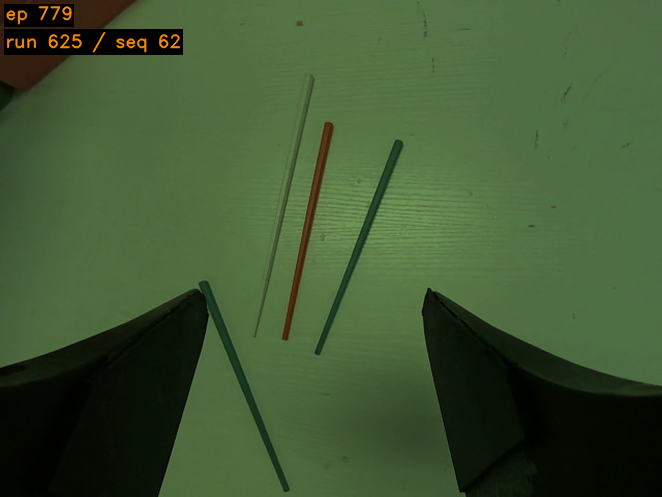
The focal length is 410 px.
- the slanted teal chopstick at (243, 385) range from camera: 34 cm.
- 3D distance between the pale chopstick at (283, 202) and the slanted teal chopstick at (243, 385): 16 cm.
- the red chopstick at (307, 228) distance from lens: 34 cm.
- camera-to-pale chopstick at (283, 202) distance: 35 cm.
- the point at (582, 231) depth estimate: 30 cm.
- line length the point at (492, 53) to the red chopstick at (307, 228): 21 cm.
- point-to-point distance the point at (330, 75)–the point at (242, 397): 29 cm.
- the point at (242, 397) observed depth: 35 cm.
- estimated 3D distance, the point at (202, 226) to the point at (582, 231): 31 cm.
